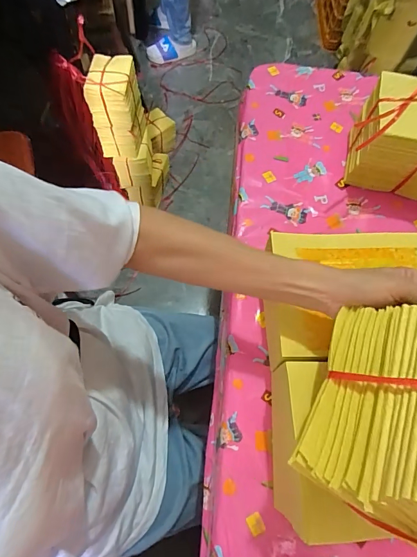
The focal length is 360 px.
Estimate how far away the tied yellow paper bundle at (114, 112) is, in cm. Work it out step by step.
Endpoints: (104, 55), (126, 157)
Physical size ~ 34.0 cm
Size in pixels = sqrt((126 - 104)**2 + (157 - 55)**2) = 104 px
Depth = focal length * physical size / size in pixels = 360 * 34.0 / 104 = 117.7 cm
